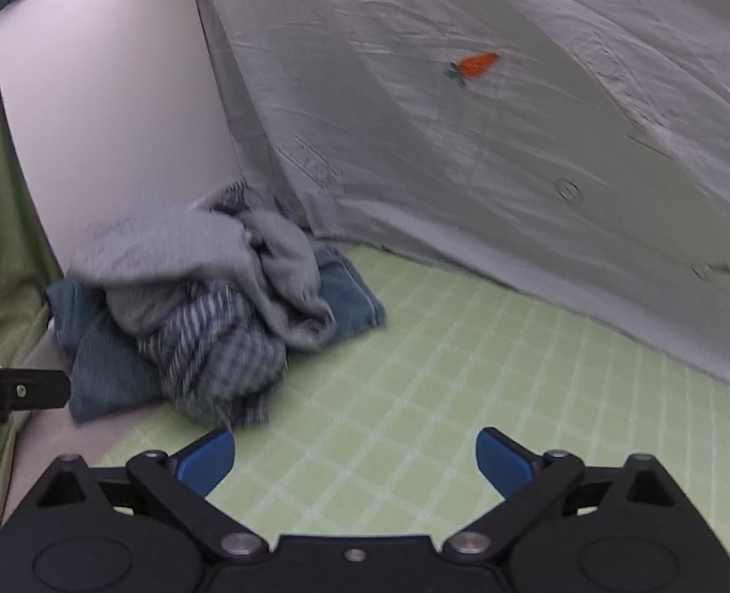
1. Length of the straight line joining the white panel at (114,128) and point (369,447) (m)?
About 0.596 m, straight-line.
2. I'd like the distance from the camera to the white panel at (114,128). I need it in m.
I'd estimate 0.486 m.
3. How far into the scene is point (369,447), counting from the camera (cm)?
Approximately 33.2 cm.
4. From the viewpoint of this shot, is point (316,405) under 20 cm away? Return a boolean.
false
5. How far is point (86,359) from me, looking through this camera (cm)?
It's about 36.3 cm away.
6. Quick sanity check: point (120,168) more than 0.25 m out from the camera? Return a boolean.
true
